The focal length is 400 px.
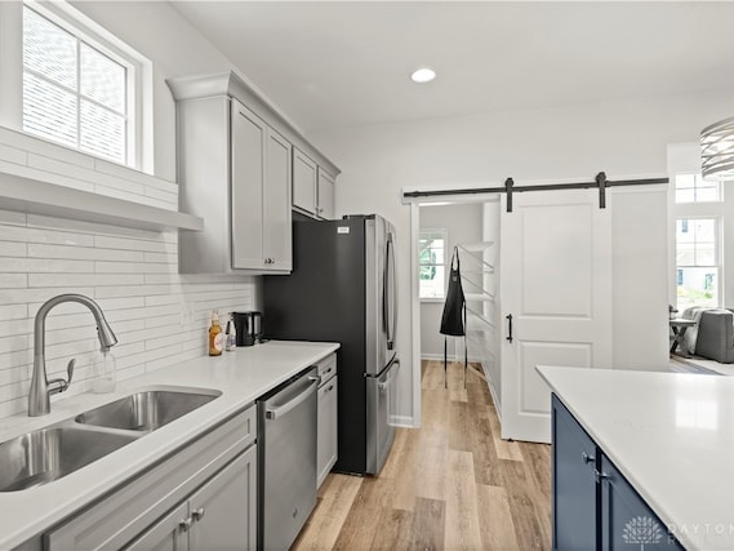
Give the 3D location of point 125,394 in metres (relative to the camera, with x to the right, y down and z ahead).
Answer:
(-0.98, 0.48, 1.60)

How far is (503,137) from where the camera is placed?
3.59m

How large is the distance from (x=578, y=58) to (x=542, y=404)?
263 cm

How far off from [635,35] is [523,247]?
1.60 metres

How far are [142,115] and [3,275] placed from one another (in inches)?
42.1

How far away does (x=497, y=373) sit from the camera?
4.16 metres

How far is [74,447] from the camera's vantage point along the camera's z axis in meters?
1.27

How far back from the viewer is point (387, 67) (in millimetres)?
2843

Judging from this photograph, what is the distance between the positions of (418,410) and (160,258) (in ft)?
8.64

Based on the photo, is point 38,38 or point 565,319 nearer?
point 38,38

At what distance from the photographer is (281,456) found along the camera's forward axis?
183 centimetres

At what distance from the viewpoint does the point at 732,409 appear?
4.65 ft

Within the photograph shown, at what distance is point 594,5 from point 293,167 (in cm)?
199

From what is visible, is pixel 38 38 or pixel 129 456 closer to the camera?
pixel 129 456

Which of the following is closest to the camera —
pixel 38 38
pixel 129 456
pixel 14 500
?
pixel 14 500

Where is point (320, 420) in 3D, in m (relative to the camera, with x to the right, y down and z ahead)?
(-0.28, 0.87, 2.42)

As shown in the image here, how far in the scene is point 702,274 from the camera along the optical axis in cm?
679

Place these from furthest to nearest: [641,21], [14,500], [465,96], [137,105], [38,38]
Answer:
[465,96]
[641,21]
[137,105]
[38,38]
[14,500]

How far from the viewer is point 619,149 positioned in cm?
338

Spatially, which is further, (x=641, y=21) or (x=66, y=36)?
(x=641, y=21)

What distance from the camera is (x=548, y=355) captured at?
11.3ft

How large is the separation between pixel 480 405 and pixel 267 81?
3680 mm

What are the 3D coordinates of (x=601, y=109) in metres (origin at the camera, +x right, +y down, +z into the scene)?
(1.94, -1.38, 3.41)
